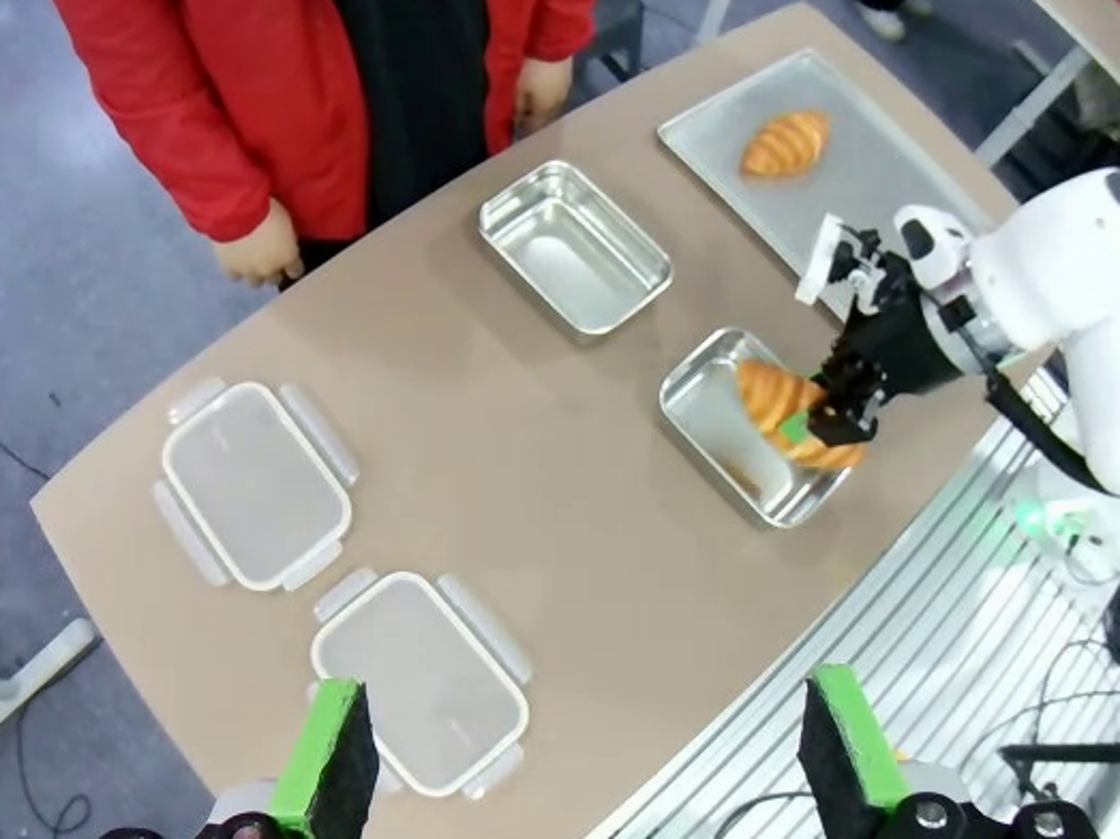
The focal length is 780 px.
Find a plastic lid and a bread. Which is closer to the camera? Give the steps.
Plastic lid: pixel (448, 711), depth: about 66.3 cm
Bread: pixel (786, 146), depth: about 83.3 cm
Compare the depths: 66.3 < 83.3
Closer to the camera: plastic lid
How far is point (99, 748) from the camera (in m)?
1.36
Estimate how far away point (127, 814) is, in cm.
133.9
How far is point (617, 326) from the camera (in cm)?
78.3
